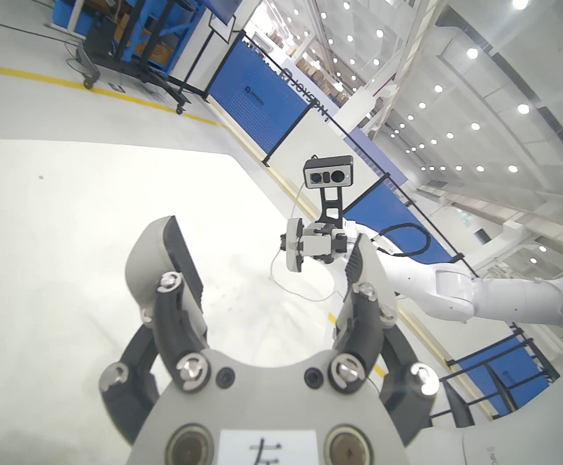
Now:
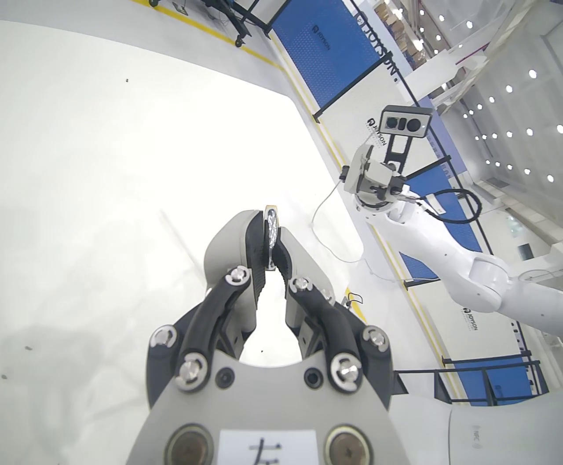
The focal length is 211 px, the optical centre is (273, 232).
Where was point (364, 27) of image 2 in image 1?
[289, 82]
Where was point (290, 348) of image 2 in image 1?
hidden
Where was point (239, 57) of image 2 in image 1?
[181, 123]
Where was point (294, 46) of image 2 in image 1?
[232, 106]
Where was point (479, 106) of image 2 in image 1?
[402, 125]
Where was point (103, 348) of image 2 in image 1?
out of view
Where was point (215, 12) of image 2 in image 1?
[152, 87]
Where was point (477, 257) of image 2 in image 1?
[438, 269]
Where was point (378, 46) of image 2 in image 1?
[304, 95]
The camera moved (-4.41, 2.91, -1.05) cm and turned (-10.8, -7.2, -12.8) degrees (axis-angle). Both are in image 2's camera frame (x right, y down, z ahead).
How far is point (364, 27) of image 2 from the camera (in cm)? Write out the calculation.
In image 1: (289, 82)
Lens distortion: too large to triangulate
Depth ≈ 235.0 cm
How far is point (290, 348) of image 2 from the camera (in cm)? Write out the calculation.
In image 1: hidden, so can't triangulate
Depth ≈ 34.2 cm
